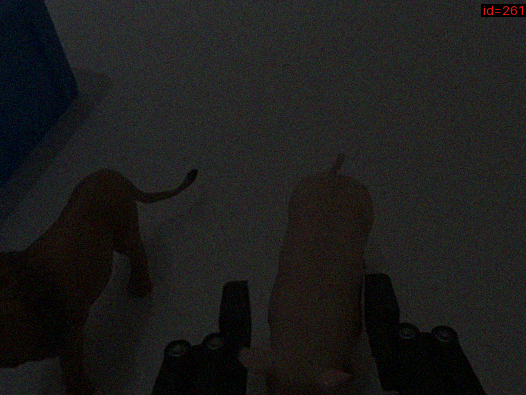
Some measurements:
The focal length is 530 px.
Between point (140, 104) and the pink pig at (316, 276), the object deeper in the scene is point (140, 104).
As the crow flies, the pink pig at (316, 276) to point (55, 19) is 0.304 m.
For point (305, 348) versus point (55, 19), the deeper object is point (55, 19).
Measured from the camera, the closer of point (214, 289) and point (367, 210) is point (367, 210).
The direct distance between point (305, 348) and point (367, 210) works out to 0.051 m.
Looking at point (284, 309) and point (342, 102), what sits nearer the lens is point (284, 309).
